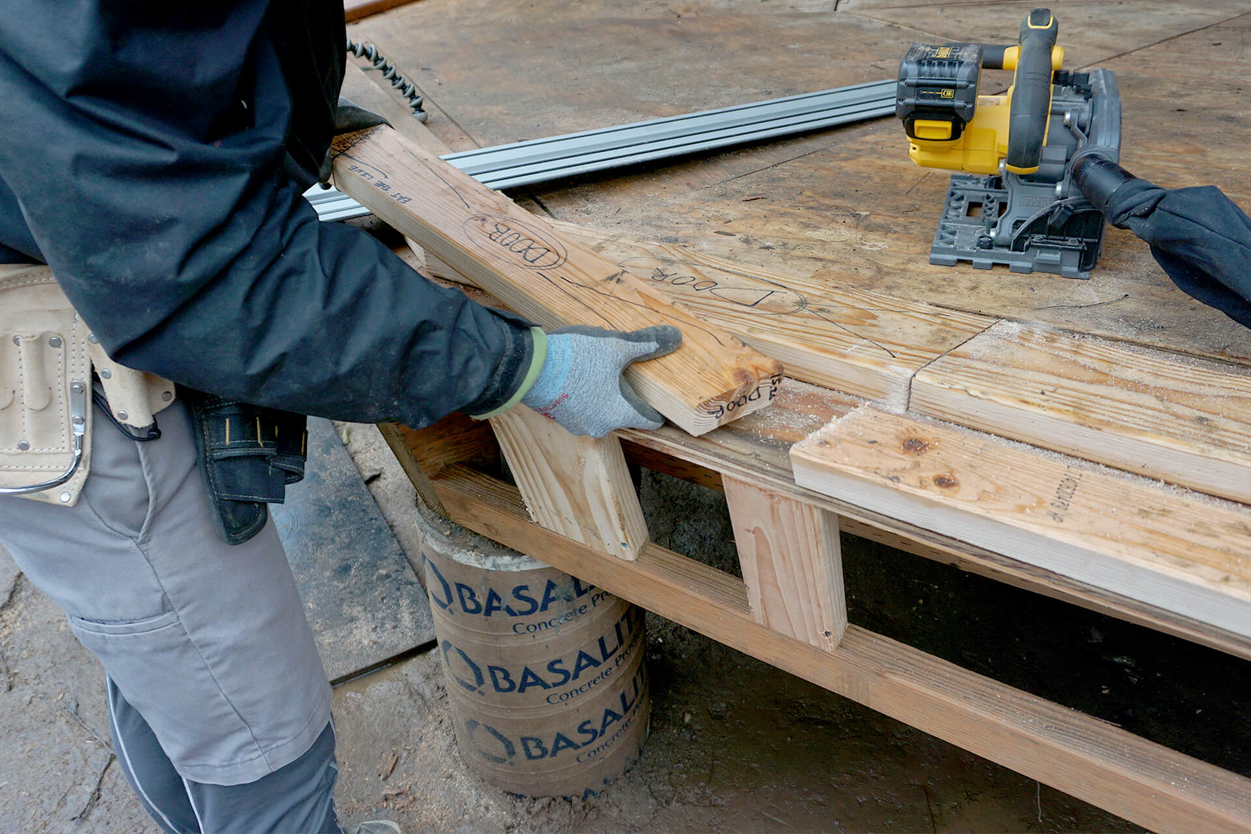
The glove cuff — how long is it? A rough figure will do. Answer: 10 cm
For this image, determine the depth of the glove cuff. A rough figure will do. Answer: 107 cm
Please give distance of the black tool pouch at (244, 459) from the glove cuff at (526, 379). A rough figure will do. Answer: 29 cm
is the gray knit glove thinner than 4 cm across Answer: no
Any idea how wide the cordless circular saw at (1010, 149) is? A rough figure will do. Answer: 23 cm
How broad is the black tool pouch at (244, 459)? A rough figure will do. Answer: 13 cm
